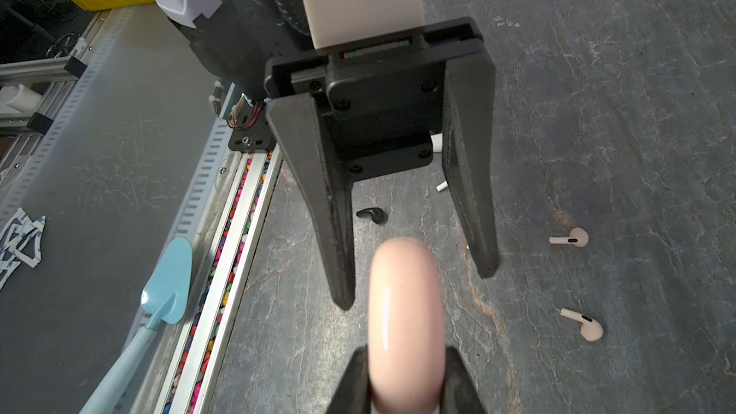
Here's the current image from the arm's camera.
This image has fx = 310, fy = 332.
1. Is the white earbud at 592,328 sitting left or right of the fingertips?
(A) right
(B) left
A
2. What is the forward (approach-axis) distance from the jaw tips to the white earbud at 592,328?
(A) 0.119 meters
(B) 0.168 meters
A
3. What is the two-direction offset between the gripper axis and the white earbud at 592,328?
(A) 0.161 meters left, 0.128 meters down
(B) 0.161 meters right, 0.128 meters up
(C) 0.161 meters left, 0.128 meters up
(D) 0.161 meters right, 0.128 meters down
D
